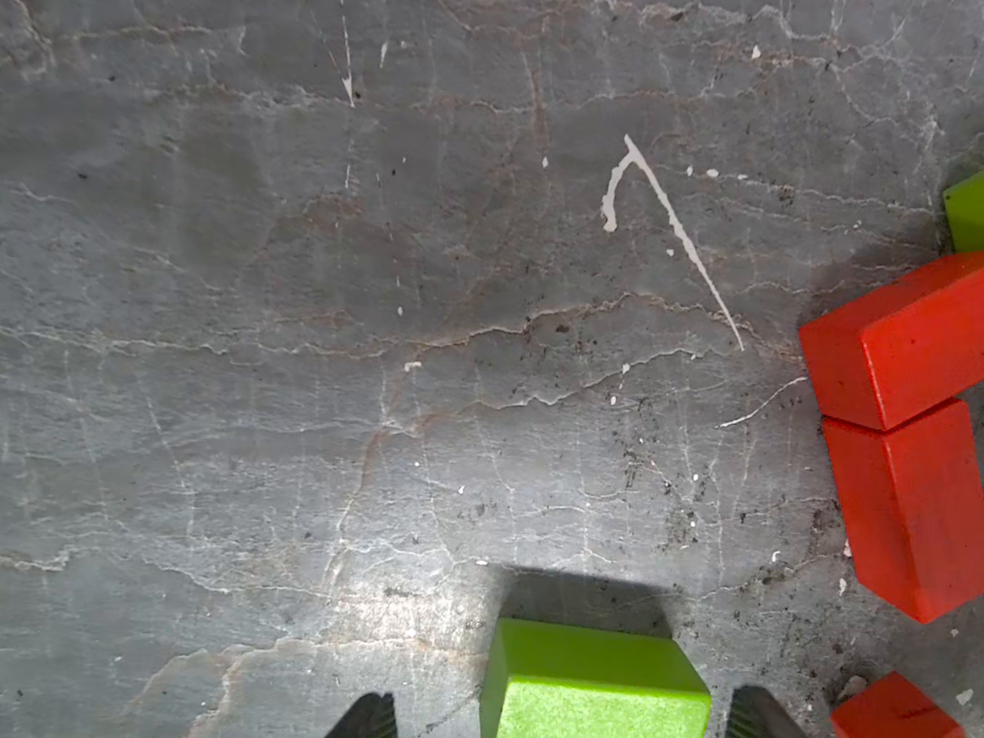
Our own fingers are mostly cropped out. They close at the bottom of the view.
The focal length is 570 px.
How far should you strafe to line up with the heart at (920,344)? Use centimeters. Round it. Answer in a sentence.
The off-center distance of the heart at (920,344) from the gripper centerline is 10 cm to the right.

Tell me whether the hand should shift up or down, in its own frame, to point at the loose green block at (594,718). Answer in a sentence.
For pointing at the loose green block at (594,718), the required vertical shift in the tool frame is down.

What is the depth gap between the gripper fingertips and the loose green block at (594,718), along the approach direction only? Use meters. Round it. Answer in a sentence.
Along the gripper's pointing direction, the loose green block at (594,718) lies ahead of the fingertips by 0.04 m.

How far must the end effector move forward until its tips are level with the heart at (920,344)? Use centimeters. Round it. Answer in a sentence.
To be level with the heart at (920,344), the gripper must still advance 9 cm.

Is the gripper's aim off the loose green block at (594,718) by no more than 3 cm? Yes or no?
no

